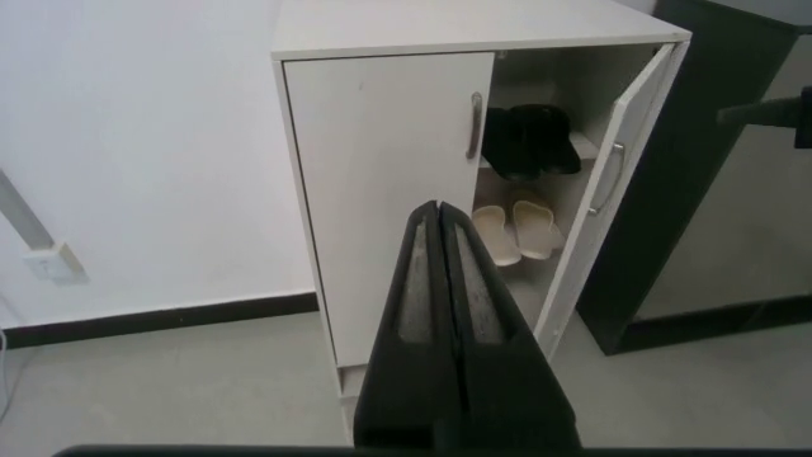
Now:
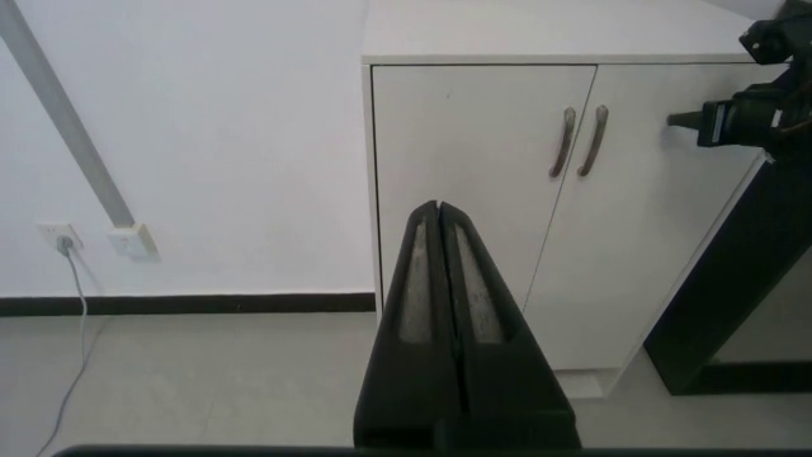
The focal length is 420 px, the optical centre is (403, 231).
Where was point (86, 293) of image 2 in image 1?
[6, 325]
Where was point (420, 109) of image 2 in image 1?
[335, 103]
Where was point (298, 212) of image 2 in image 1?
[233, 217]
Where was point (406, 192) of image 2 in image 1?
[334, 188]
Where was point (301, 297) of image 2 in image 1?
[246, 304]
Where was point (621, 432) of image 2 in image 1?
hidden
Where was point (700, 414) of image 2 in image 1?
[631, 369]
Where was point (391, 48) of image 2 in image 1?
[300, 45]
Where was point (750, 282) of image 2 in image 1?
[657, 243]
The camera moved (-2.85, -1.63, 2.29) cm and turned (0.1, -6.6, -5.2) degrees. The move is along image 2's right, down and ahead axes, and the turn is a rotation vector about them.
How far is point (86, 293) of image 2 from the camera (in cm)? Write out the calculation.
Same point in image 1: (6, 325)
Lens distortion: small
With the camera's turn undone = (6, 325) rotated by (-0.1, 6.6, 5.2) degrees = (83, 286)
Shift in y = 286 - 293 = -7 px, too small to triangulate
Depth by eye ≈ 110.1 cm
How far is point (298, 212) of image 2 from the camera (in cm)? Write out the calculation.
Same point in image 1: (233, 217)
Lens distortion: small
With the camera's turn undone = (233, 217) rotated by (-0.1, 6.6, 5.2) degrees = (289, 206)
Shift in x = 289 - 298 = -9 px, too small to triangulate
Depth by eye ≈ 93.9 cm
